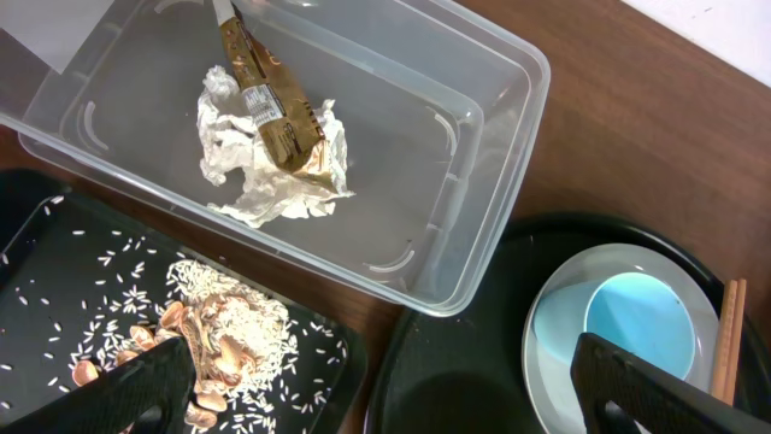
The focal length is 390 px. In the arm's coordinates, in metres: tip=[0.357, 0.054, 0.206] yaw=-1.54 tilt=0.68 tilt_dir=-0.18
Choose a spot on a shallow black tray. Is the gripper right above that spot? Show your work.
Shallow black tray: pixel (451, 389)
Going straight down, the gripper lands at: (338, 317)
Offset right in the picture: about 0.090 m
Offset up in the picture: about -0.055 m
Picture right, in the arm's axes = (cos(yaw), sin(yaw)) = (cos(-1.54), sin(-1.54)) = (0.031, -1.000)
Picture up, in the arm's axes = (-sin(yaw), cos(yaw)) = (1.000, 0.031)
Move = offset right * picture right + offset up * picture up = 0.090 * (0.031, -1.000) + (-0.055) * (1.000, 0.031) = (-0.052, -0.092) m
Goal = tip + move = (0.357, 0.054) + (-0.052, -0.092) = (0.305, -0.038) m
Distance to move = sqrt((-0.052)^2 + (-0.092)^2) = 0.106 m
Lined up (within 0.02 m)? 0.106 >= 0.02, so no
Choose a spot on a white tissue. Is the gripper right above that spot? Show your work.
White tissue: pixel (280, 194)
Going straight down, the gripper lands at: (338, 317)
Offset right in the picture: about -0.044 m
Offset up in the picture: about 0.082 m
Picture right, in the arm's axes = (cos(yaw), sin(yaw)) = (cos(-1.54), sin(-1.54)) = (0.031, -1.000)
Picture up, in the arm's axes = (-sin(yaw), cos(yaw)) = (1.000, 0.031)
Move = offset right * picture right + offset up * picture up = -0.044 * (0.031, -1.000) + 0.082 * (1.000, 0.031) = (0.081, 0.047) m
Goal = tip + move = (0.357, 0.054) + (0.081, 0.047) = (0.438, 0.101) m
Distance to move = sqrt(0.081^2 + 0.047^2) = 0.094 m
Lined up (within 0.02 m)? 0.094 >= 0.02, so no
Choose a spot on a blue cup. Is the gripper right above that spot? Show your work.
Blue cup: pixel (624, 308)
Going straight down, the gripper lands at: (338, 317)
Offset right in the picture: about 0.205 m
Offset up in the picture: about 0.010 m
Picture right, in the arm's axes = (cos(yaw), sin(yaw)) = (cos(-1.54), sin(-1.54)) = (0.031, -1.000)
Picture up, in the arm's axes = (-sin(yaw), cos(yaw)) = (1.000, 0.031)
Move = offset right * picture right + offset up * picture up = 0.205 * (0.031, -1.000) + 0.010 * (1.000, 0.031) = (0.016, -0.205) m
Goal = tip + move = (0.357, 0.054) + (0.016, -0.205) = (0.373, -0.151) m
Distance to move = sqrt(0.016^2 + (-0.205)^2) = 0.206 m
Lined up (within 0.02 m)? 0.206 >= 0.02, so no
